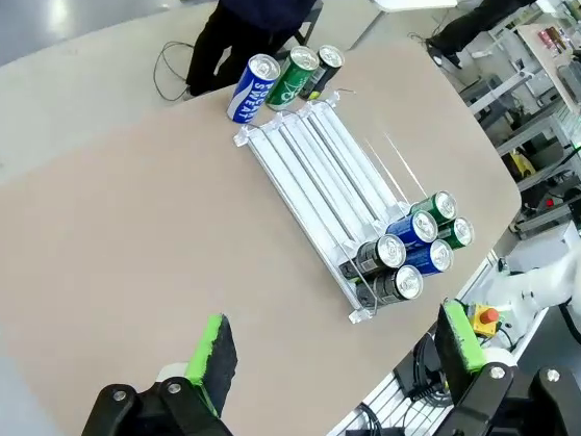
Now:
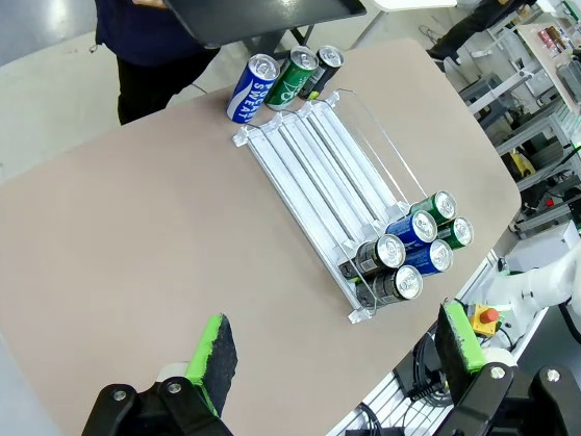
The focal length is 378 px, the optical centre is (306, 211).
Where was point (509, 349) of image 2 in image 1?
[509, 349]
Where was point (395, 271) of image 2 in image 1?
[395, 270]
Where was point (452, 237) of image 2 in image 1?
[452, 237]
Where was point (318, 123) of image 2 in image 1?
[318, 123]
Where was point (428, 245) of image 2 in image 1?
[428, 245]
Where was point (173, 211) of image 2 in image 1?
[173, 211]
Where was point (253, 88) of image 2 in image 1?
[254, 88]
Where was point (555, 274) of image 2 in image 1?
[556, 274]
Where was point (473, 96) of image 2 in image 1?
[473, 96]
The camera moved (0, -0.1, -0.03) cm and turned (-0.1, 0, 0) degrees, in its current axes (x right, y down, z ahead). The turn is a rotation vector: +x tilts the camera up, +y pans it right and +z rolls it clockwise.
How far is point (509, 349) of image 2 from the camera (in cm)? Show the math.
Match in image 1: (509, 349)
Lens distortion: too large to triangulate
Depth ≈ 94.9 cm
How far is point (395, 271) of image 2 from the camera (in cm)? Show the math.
Match in image 1: (395, 270)
Lens distortion: small
With the camera's turn undone = (395, 270) rotated by (0.1, 0, 0) degrees = (395, 269)
Parallax in y = 269 − 271 = -2 px, too small to triangulate
Depth ≈ 55.2 cm
